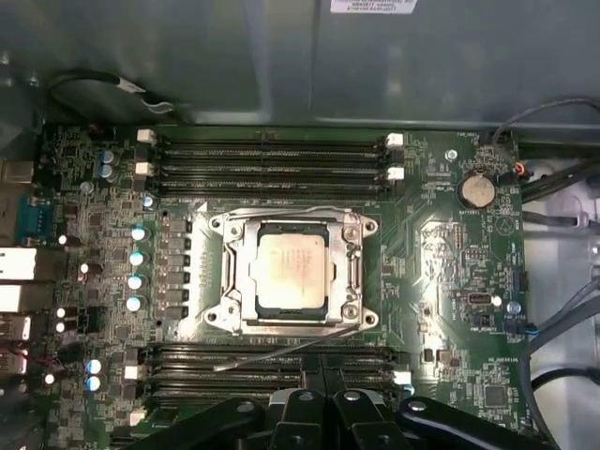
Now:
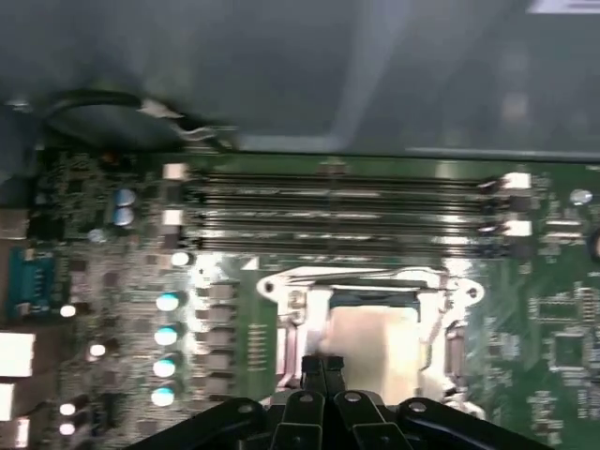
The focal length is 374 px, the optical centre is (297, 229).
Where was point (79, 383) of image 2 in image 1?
[70, 299]
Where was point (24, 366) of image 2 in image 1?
[29, 271]
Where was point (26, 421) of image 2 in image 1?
[29, 319]
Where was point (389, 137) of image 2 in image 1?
[300, 108]
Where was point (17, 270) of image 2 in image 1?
[23, 212]
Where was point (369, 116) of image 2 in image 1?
[277, 90]
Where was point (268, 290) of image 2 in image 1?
[215, 226]
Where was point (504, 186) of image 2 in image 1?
[387, 144]
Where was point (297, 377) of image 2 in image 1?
[237, 290]
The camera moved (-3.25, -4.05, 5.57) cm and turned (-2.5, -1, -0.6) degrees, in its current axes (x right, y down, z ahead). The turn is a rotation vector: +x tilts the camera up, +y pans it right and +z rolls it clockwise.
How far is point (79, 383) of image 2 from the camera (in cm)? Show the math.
In image 1: (70, 299)
Lens distortion: small
Corrected for the turn = (70, 299) rotated by (2.5, 1, 0.6) degrees = (80, 279)
Parallax in y = 279 - 383 = -104 px
Pixels from centre = 279 - 229 = 50 px
Depth = (focal length * move down - pixels from centre * move ahead) / parallax = (374 * (-4.05) - 50 * 5.57) / (-104) = (-1514.7 - 278.5) / (-104) = -1793.2 / (-104) = 17.2 cm
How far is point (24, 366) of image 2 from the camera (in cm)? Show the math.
In image 1: (29, 271)
Lens distortion: small
Corrected for the turn = (29, 271) rotated by (2.5, 1, 0.6) degrees = (39, 251)
Parallax in y = 251 - 366 = -115 px
Pixels from centre = 251 - 229 = 22 px
Depth = (focal length * move down - pixels from centre * move ahead) / parallax = (374 * (-4.05) - 22 * 5.57) / (-115) = (-1514.7 - 122.54) / (-115) = -1637.24 / (-115) = 14.2 cm
